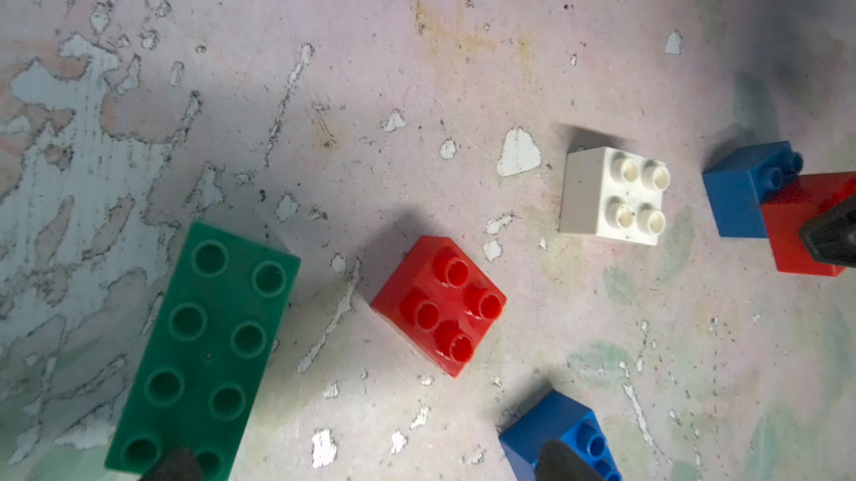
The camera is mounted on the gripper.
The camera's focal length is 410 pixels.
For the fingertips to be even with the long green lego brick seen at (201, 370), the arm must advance 19 mm.
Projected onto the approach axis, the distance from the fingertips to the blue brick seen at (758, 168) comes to 104 mm.
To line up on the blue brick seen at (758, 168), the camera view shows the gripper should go up.
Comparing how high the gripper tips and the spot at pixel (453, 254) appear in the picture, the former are lower.
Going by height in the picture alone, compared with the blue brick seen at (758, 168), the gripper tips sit lower.
